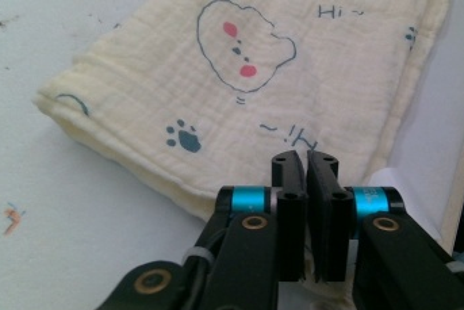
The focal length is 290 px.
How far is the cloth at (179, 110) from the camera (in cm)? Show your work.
Physical size ~ 14.8 cm
Opposite edges: (41, 110), (405, 110)
Size in pixels = 405 - 41 = 364 px
Depth = focal length * physical size / size in pixels = 290 * 14.8 / 364 = 11.8 cm
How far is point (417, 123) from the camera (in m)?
0.136
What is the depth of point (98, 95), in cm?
10.2
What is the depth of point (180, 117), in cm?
11.1
